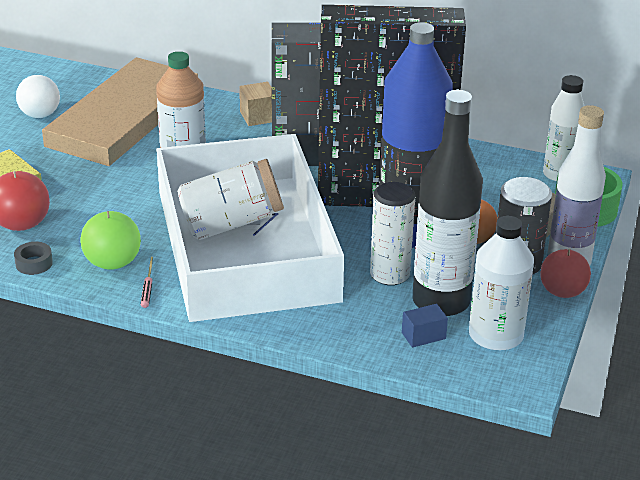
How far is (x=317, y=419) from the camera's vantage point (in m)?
2.48

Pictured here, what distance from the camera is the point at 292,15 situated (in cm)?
224.5

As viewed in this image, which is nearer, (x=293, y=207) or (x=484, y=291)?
(x=484, y=291)

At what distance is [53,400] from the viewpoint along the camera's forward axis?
2513 mm

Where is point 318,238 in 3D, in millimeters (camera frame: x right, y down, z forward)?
(-2, -2, 1824)

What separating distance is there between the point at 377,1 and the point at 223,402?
0.82 metres

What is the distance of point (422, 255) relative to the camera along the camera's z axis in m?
1.68

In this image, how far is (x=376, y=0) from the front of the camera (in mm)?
2175

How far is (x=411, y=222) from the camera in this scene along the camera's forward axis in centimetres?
172.2

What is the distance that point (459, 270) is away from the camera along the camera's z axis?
1.68 m

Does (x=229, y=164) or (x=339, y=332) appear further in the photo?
(x=229, y=164)

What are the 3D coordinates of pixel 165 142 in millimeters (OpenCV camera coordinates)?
(-229, -144, 1992)

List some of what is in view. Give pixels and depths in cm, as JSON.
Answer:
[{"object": "can", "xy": [392, 233], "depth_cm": 171.7}, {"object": "jar", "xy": [230, 199], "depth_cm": 178.2}]

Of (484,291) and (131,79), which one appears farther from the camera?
(131,79)

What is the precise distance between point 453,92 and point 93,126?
66.6 centimetres

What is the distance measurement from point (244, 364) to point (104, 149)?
749 mm

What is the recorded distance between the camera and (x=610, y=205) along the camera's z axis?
6.145 feet

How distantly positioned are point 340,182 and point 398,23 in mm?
258
